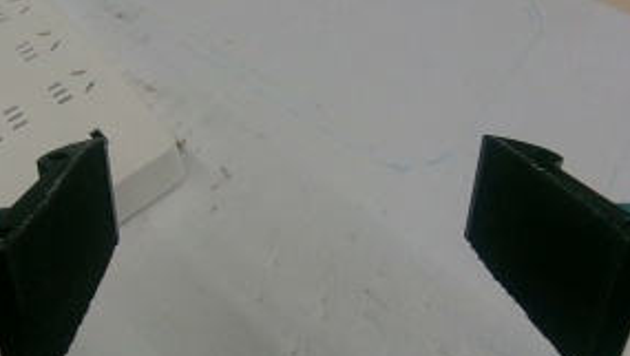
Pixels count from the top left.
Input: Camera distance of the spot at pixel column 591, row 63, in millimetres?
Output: Roughly 310mm.
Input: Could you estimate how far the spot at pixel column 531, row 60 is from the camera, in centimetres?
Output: Around 30.8cm.
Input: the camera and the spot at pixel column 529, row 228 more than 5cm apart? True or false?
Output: true
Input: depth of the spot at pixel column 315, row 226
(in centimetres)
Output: 23.6cm.
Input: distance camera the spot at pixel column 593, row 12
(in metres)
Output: Maybe 0.336m.
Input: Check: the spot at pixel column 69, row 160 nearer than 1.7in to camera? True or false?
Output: false
